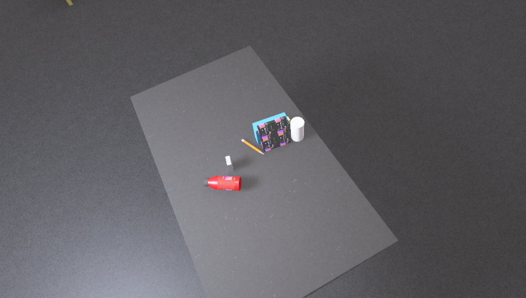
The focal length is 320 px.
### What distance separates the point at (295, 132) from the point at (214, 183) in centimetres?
33.8 centimeters

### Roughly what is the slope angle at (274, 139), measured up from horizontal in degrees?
72 deg

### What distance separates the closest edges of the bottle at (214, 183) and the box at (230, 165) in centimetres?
3.1 centimeters

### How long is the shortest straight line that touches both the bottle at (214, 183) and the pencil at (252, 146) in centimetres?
12.7 centimeters

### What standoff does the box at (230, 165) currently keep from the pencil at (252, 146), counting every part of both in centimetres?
9.1 centimeters

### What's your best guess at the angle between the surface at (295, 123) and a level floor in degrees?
1 deg

